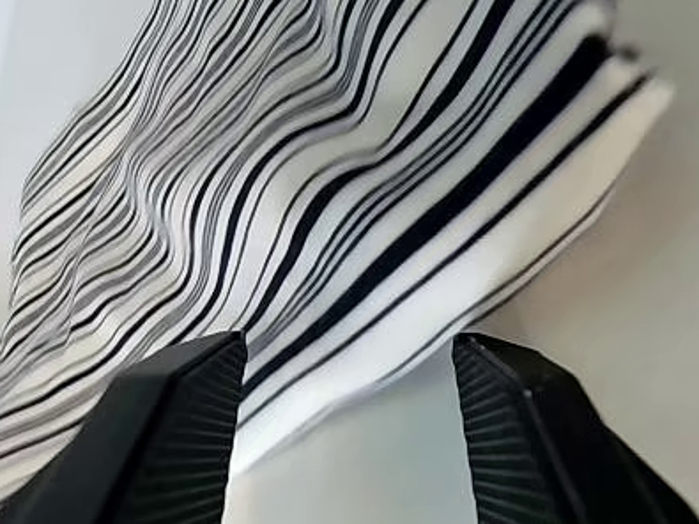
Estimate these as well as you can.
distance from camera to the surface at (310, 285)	12.3 centimetres.
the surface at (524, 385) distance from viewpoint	6.6 centimetres.
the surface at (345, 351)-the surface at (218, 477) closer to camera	The surface at (218, 477).
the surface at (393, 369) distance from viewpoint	10.9 centimetres.
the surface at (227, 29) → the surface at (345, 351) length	15.4 centimetres.
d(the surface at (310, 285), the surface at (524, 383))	6.5 centimetres.
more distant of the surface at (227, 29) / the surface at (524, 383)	The surface at (227, 29).
